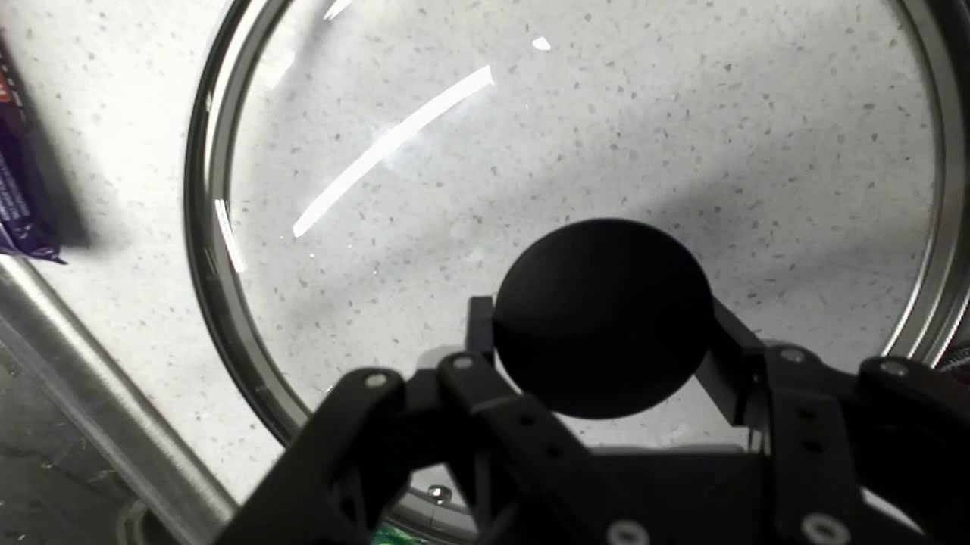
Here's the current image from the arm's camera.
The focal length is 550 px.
would the round black knob be more than 3 cm across
Reply YES or NO.
=> YES
Say the depth of the purple wrapper. Report lengths in cm. Just the number.
=> 21.5
